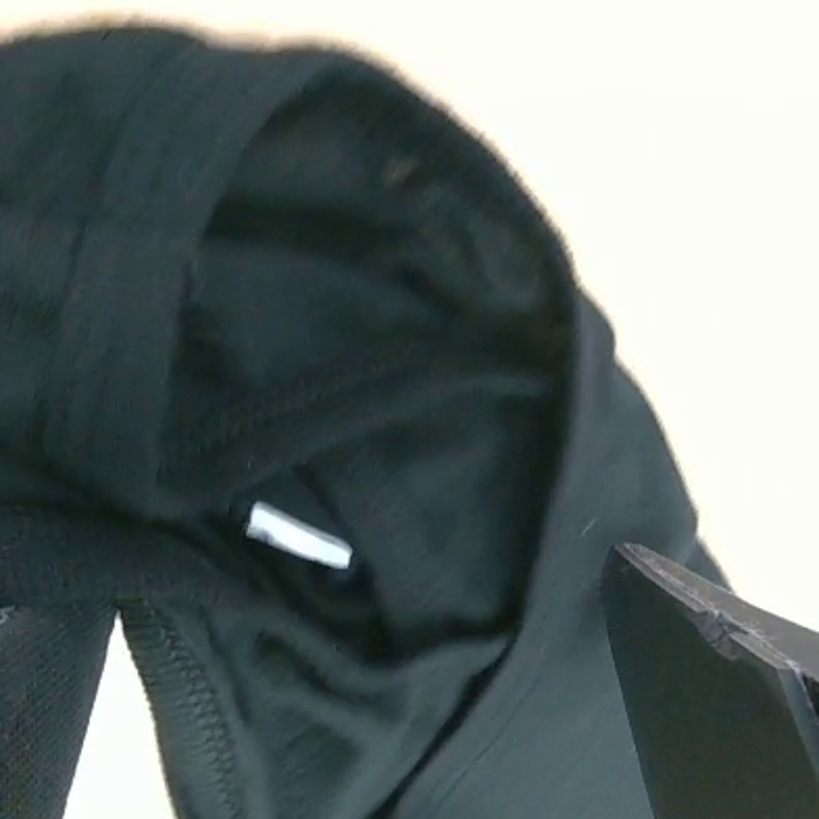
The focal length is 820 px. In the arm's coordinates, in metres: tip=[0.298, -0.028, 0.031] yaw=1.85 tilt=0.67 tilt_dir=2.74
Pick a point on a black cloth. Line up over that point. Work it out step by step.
Black cloth: at (134, 284)
Spot straight below the gripper: (348, 549)
Error right in the picture: about -0.036 m
Error up in the picture: about 0.053 m
Picture right, in the arm's axes = (cos(yaw), sin(yaw)) = (cos(1.85), sin(1.85)) = (-0.276, 0.961)
Picture up, in the arm's axes = (-sin(yaw), cos(yaw)) = (-0.961, -0.276)
Move = error right * picture right + error up * picture up = -0.036 * (-0.276, 0.961) + 0.053 * (-0.961, -0.276) = (-0.041, -0.049) m
Goal = tip + move = (0.298, -0.028) + (-0.041, -0.049) = (0.257, -0.077) m
Distance to move = sqrt((-0.041)^2 + (-0.049)^2) = 0.064 m
Lined up before the move (within 0.02 m)? 0.064 >= 0.02, so no
